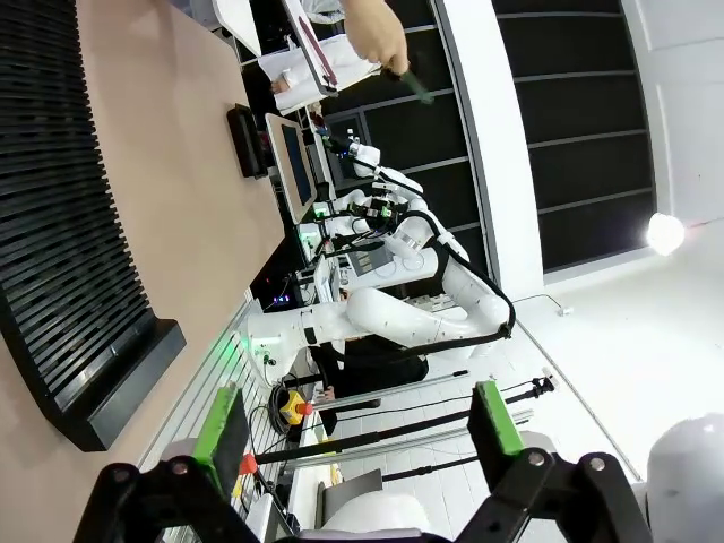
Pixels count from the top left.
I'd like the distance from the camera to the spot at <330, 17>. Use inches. I'd say 104.8 inches.
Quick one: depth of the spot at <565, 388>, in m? Roughly 3.380 meters.
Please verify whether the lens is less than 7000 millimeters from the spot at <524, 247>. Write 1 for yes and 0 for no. 1
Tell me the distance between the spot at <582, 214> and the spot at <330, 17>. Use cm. Roughly 426.3 centimeters.
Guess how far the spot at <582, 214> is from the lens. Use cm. Looks like 512.2 centimeters.
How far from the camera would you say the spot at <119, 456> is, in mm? The spot at <119, 456> sits about 294 millimeters away.
